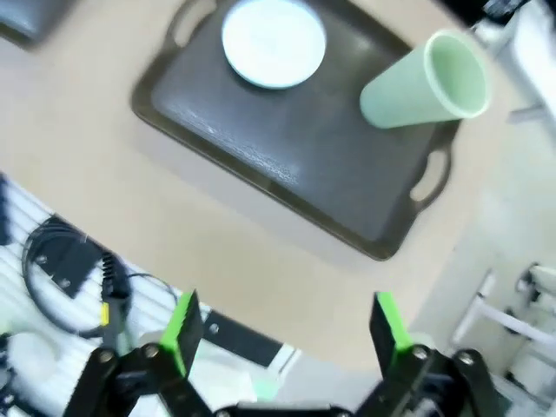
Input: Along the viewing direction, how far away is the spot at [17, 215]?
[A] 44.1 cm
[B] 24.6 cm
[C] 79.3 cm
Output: A
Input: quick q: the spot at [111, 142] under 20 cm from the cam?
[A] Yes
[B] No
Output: B
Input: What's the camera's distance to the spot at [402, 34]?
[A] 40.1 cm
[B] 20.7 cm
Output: A
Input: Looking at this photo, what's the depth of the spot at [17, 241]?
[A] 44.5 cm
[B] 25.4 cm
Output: A
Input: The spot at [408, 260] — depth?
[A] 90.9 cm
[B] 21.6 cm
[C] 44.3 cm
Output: C
